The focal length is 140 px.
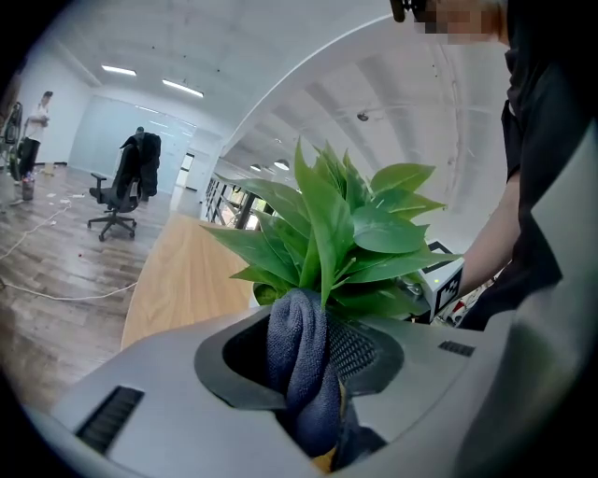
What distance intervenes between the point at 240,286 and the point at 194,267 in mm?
117

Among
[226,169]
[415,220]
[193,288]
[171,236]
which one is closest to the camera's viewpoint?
[193,288]

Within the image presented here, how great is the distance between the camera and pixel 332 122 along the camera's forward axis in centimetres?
305.8

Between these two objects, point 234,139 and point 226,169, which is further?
point 226,169

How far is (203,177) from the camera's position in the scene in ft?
14.857

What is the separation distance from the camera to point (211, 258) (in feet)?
1.153

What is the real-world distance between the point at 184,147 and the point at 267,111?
11.006ft

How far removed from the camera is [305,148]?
4.615 metres

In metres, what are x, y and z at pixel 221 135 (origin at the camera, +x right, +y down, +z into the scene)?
(-2.522, -3.424, 3.682)

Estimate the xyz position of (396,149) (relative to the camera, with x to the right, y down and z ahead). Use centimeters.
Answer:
(259.4, -239.3, 292.8)

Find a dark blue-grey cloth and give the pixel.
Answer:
(300, 359)

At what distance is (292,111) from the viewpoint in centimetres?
308.4

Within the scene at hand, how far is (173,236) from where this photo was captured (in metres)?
0.345

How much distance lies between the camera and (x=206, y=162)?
4.469m

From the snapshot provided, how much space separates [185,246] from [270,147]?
6.061 meters

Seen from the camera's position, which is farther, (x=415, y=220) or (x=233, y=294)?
(x=415, y=220)

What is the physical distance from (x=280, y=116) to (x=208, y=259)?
4809 millimetres

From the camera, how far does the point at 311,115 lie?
3032mm
